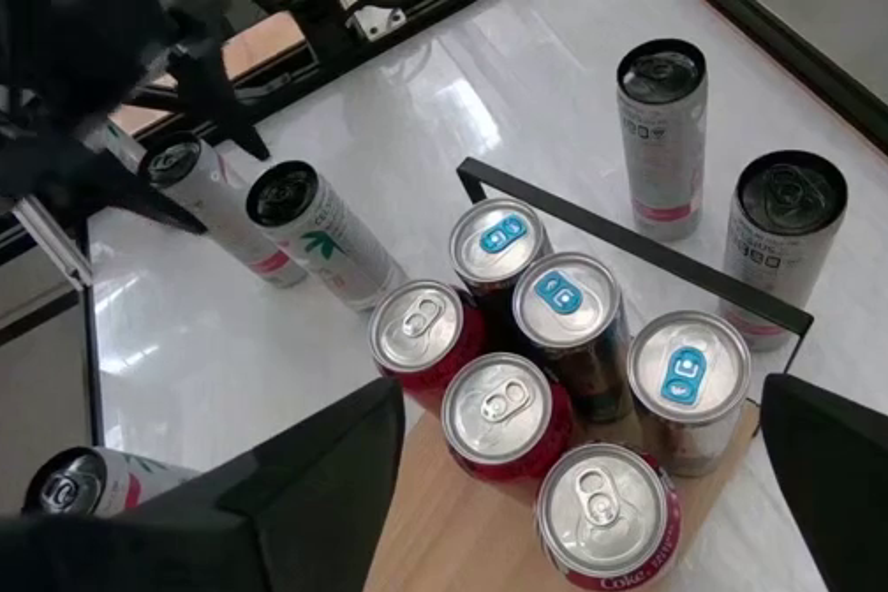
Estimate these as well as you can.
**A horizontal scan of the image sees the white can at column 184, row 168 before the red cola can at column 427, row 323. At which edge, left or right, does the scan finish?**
Right

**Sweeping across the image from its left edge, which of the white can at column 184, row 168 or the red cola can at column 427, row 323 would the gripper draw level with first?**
The white can

